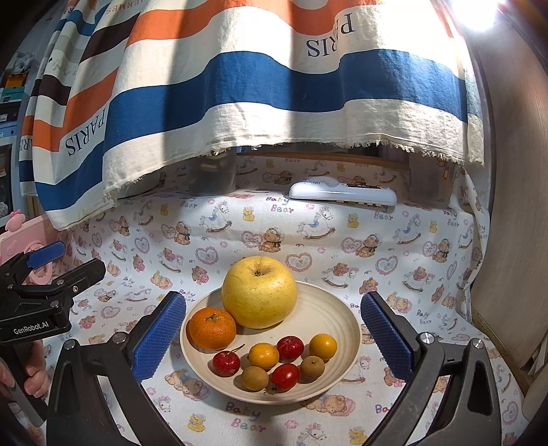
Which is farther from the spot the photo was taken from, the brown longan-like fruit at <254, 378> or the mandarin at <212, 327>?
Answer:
mandarin
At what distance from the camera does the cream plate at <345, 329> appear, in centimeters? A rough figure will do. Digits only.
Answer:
22
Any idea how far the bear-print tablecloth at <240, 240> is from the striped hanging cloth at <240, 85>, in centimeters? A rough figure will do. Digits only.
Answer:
19
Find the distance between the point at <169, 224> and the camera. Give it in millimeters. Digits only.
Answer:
288
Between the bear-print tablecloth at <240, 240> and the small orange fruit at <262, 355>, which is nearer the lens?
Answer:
small orange fruit
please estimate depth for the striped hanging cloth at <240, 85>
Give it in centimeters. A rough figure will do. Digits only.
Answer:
17
